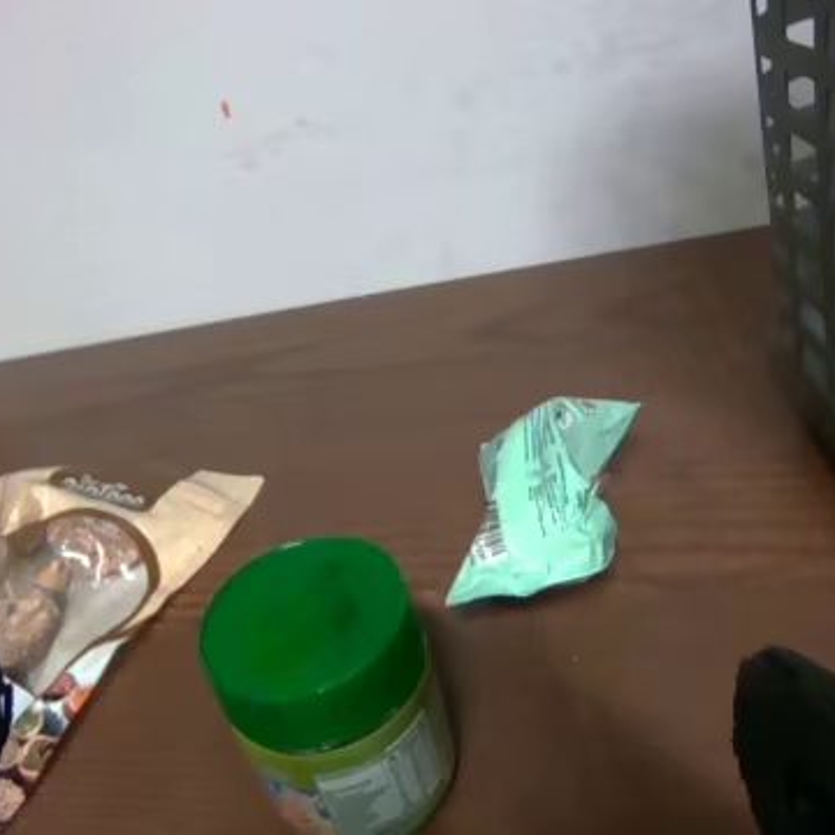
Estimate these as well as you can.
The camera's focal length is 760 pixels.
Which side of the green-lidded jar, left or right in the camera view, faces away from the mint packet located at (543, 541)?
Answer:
left
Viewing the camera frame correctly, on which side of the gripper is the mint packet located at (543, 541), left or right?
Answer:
right
